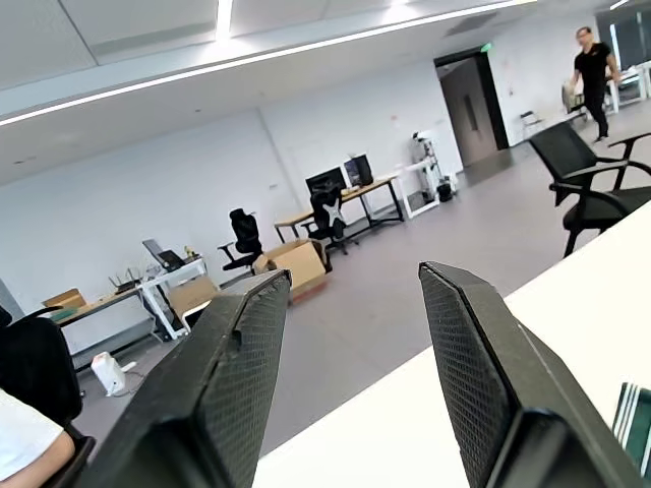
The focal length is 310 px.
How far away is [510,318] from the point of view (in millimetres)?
65

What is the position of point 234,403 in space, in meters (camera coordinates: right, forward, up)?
(-0.021, 0.063, -0.029)

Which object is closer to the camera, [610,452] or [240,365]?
[610,452]

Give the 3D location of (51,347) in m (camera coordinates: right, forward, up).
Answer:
(-0.872, 0.931, -0.263)

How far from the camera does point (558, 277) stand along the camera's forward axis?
0.538 meters

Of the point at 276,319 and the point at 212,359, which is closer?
the point at 212,359

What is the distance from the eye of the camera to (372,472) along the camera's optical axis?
0.329 metres

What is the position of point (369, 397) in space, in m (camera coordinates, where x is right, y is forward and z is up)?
(0.045, 0.433, -0.192)

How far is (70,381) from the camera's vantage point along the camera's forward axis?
0.924 m

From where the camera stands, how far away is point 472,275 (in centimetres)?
8.0

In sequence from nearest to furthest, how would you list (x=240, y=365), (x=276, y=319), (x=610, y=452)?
(x=610, y=452) < (x=240, y=365) < (x=276, y=319)

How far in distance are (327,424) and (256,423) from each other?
0.385m

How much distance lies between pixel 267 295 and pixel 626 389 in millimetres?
401

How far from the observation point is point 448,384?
0.260 feet

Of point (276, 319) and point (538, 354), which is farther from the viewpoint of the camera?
point (276, 319)

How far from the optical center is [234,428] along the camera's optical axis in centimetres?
6.3

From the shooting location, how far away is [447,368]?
0.079 meters

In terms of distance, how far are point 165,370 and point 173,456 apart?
0.58 inches

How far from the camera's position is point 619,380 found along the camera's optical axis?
1.048 ft

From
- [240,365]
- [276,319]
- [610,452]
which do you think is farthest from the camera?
[276,319]

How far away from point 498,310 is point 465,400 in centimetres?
2.1

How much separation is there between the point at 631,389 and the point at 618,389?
0.010 m
